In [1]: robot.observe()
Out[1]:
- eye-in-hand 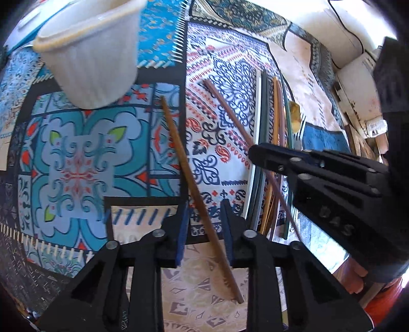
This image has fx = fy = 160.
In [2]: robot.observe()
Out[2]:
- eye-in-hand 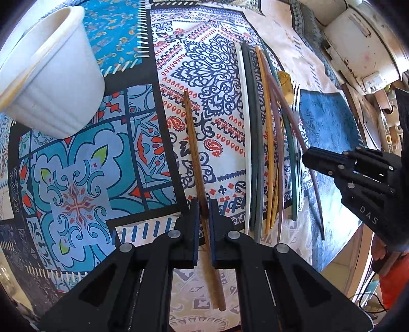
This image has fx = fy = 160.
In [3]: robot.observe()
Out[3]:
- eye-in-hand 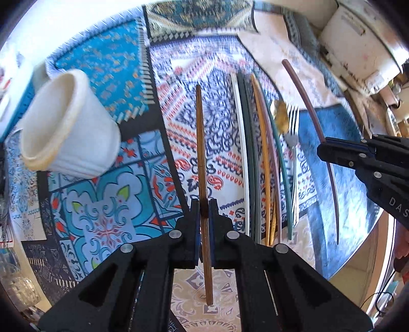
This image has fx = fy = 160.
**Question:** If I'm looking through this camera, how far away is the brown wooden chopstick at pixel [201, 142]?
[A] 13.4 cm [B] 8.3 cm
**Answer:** [A]

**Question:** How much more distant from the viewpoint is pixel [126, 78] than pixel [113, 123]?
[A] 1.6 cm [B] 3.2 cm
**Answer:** [B]

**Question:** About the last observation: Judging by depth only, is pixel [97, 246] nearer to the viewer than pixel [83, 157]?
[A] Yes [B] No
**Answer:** [B]

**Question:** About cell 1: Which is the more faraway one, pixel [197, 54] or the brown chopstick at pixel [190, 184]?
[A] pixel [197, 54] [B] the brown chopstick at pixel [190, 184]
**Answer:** [A]

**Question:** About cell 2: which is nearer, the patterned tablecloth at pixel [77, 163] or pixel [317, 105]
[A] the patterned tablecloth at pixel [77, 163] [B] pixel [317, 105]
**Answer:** [A]

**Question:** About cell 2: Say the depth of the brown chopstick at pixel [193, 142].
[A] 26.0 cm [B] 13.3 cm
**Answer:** [B]

